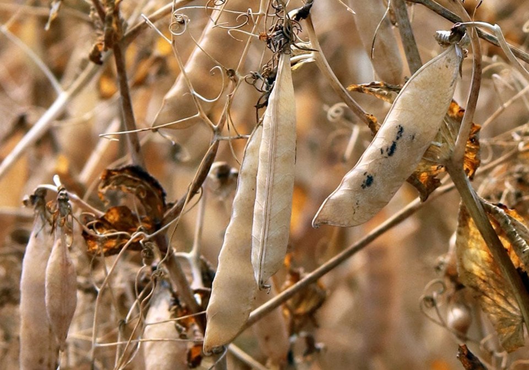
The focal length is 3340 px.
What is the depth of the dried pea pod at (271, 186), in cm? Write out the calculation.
Edges: (284, 53), (263, 290)
Real size ≈ 6.4 cm
Size in the image = √((284 - 263)² + (290 - 53)²) = 238 px
Distance from the camera = focal length × real size / size in the image = 3340 × 6.4 / 238 = 89.8 cm
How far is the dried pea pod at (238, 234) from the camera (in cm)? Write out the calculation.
Edges: (261, 125), (209, 352)
Real size ≈ 6.4 cm
Size in the image = √((261 - 209)² + (352 - 125)²) = 233 px
Distance from the camera = focal length × real size / size in the image = 3340 × 6.4 / 233 = 91.7 cm
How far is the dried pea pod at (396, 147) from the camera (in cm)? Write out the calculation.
Edges: (461, 49), (338, 227)
Real size ≈ 5.8 cm
Size in the image = √((461 - 338)² + (227 - 49)²) = 216 px
Distance from the camera = focal length × real size / size in the image = 3340 × 5.8 / 216 = 89.7 cm
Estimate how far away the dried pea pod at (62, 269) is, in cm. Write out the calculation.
Edges: (61, 189), (60, 349)
Real size ≈ 4.5 cm
Size in the image = √((61 - 60)² + (349 - 189)²) = 160 px
Distance from the camera = focal length × real size / size in the image = 3340 × 4.5 / 160 = 93.9 cm
